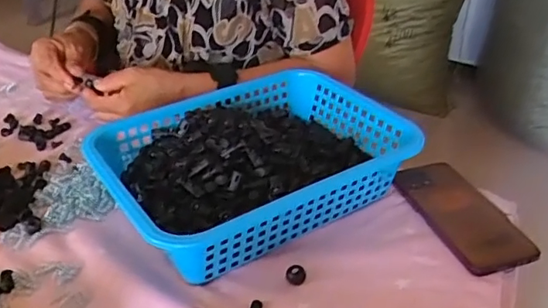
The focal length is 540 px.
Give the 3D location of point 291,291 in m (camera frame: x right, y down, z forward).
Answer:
(0.015, 0.121, 0.480)

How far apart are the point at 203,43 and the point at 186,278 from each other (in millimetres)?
380

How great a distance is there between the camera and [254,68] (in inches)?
29.44

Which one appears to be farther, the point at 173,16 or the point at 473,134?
the point at 473,134

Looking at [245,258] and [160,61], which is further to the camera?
[160,61]

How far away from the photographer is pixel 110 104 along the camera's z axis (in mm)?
686

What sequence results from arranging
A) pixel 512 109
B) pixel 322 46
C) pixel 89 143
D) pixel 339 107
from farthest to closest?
pixel 512 109 > pixel 322 46 > pixel 339 107 > pixel 89 143

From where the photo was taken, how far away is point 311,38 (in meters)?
0.74

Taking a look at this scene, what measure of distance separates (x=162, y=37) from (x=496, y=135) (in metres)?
1.33

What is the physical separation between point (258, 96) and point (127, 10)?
29.6cm

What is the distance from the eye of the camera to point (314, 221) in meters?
0.53

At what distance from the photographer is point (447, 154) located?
178.0 centimetres

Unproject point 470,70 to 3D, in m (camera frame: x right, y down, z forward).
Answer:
(0.693, -0.294, 1.921)

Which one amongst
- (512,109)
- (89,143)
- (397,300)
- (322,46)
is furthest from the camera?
(512,109)

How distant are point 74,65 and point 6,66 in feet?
0.81

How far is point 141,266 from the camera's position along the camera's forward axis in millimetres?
494

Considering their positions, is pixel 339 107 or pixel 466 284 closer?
pixel 466 284

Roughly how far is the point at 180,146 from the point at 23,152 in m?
0.24

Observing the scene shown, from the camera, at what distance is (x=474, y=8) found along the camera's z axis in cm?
177.1

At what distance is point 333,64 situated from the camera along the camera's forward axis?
2.508ft

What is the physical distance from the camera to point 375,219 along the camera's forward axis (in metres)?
0.56

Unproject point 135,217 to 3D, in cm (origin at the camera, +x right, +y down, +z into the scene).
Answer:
(-11.3, 5.2, 44.3)

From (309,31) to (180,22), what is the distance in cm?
17.6
